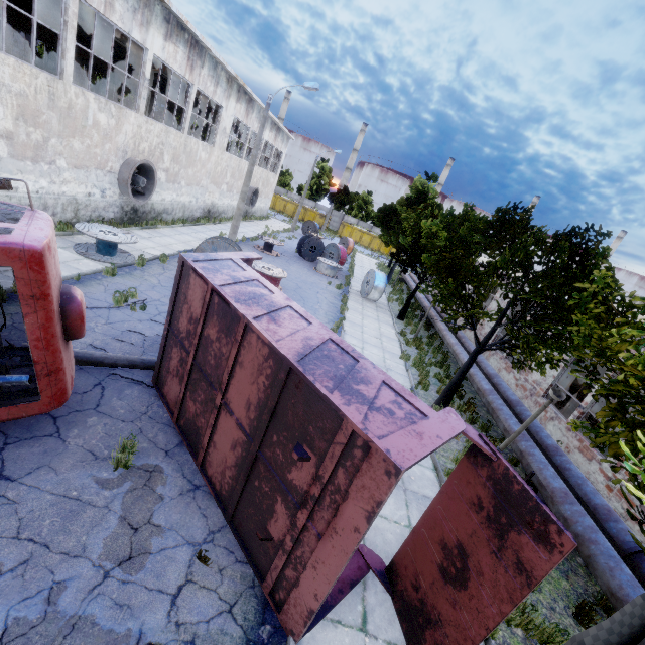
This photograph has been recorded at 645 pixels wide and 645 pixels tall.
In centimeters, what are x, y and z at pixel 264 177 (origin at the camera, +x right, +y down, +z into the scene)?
(-644, -1606, 3581)

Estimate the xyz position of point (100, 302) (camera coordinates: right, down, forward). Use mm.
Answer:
(-6546, -579, 9500)

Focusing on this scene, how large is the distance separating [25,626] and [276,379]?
12.0ft

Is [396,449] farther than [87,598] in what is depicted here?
No

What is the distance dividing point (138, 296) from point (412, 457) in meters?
10.5

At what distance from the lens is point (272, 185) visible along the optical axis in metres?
39.8

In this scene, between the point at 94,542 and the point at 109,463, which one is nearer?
the point at 94,542

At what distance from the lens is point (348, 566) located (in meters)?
5.11

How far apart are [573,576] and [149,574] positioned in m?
8.27

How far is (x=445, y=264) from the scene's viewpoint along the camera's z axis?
905 centimetres

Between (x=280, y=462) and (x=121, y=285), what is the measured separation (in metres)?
9.50

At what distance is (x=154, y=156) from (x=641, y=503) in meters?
21.6

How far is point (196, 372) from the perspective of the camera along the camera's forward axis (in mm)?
5898

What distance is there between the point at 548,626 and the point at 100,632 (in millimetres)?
6956

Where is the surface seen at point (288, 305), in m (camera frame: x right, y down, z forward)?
(-0.62, -0.30, 5.89)

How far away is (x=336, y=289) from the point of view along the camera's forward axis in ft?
70.8

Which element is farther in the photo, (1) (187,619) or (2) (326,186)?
(2) (326,186)

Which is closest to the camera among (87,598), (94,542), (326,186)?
(87,598)

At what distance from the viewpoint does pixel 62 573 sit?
3900mm

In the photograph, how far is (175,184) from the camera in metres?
20.2

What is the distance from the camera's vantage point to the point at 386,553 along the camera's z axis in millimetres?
5703

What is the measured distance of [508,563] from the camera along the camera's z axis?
3.50m

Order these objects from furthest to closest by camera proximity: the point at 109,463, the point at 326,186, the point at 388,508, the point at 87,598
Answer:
1. the point at 326,186
2. the point at 388,508
3. the point at 109,463
4. the point at 87,598
